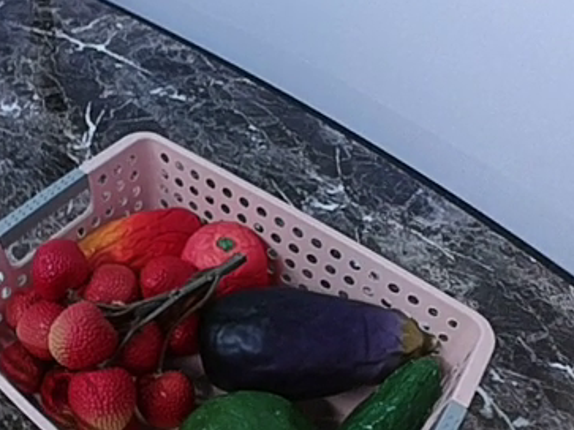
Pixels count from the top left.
(1) If the image were flipped top to bottom before planning, on which side, left or right, would the basket at (144, 173) appear?
Solution: left
(2) Which way should the gripper drift, left or right, to bump into the basket at (144, 173)?
Solution: left
